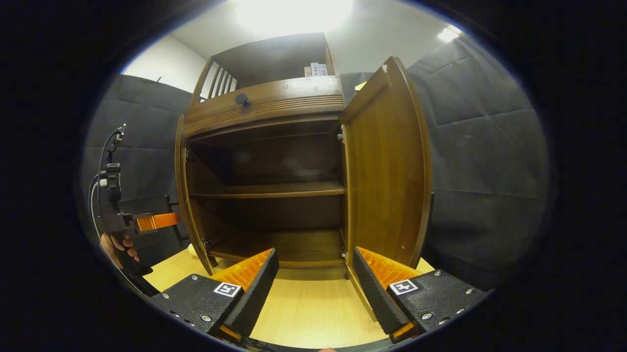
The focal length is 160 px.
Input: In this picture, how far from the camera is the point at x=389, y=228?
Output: 7 in.
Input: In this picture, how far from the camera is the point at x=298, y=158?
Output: 30 in.
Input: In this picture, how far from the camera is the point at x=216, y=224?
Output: 23 in.
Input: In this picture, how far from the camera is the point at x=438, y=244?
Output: 21 in.
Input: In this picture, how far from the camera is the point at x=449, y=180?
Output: 20 in.
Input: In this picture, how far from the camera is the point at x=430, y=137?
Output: 25 in.
